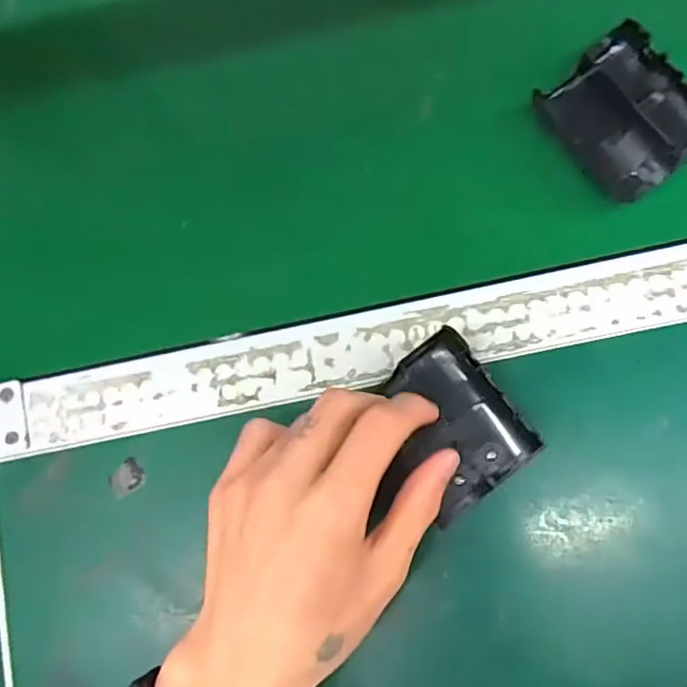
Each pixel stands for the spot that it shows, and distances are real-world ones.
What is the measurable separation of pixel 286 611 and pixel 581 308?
0.696 feet

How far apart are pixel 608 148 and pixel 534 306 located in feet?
0.310

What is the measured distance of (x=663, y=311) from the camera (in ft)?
0.967

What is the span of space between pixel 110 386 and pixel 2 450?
0.069m

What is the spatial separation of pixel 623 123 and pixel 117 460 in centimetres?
32.9

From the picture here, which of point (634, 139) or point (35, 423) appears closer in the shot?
point (634, 139)

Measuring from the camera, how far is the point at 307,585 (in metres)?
0.217

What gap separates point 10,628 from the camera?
1.060 feet

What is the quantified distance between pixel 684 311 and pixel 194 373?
26.9cm

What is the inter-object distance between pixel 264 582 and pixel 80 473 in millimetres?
159

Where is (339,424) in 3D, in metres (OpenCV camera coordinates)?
(0.000, 0.036, 0.242)

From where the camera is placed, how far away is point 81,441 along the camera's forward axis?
34.4cm

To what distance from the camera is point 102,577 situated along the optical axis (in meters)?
0.329

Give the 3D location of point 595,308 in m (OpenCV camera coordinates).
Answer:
(0.137, -0.017, 0.303)

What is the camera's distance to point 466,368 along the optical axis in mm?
287

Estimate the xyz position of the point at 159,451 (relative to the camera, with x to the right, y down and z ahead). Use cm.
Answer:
(-9.8, 6.3, 33.3)

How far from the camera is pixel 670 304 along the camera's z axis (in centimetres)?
29.5

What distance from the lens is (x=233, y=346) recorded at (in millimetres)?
344

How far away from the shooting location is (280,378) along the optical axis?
12.96 inches
